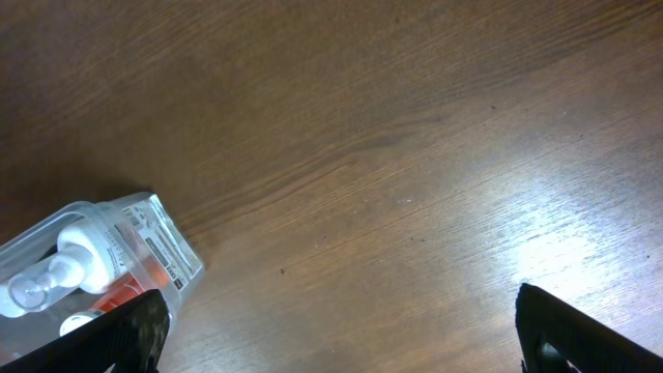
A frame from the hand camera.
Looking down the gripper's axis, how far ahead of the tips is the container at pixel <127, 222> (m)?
around 0.176 meters

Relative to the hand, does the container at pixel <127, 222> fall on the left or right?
left

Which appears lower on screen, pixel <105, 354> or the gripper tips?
pixel <105, 354>

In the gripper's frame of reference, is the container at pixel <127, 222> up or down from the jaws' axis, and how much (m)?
0.078 meters down

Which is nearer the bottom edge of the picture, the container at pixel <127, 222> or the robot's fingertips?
the robot's fingertips

